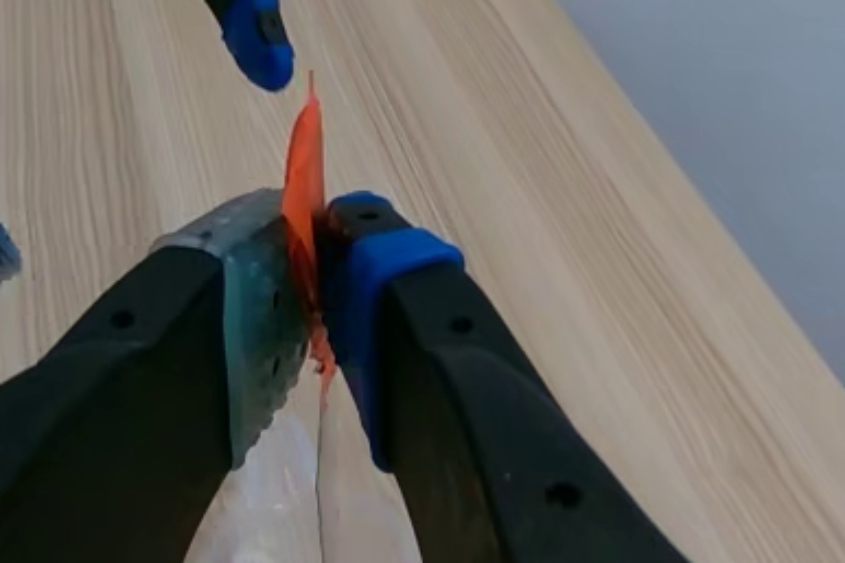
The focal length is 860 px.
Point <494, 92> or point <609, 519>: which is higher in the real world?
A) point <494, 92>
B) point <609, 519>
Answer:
B)
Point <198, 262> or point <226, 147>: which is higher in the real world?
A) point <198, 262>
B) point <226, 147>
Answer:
A)
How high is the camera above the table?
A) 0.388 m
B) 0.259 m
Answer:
A)
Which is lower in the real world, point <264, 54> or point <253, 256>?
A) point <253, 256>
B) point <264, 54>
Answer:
B)
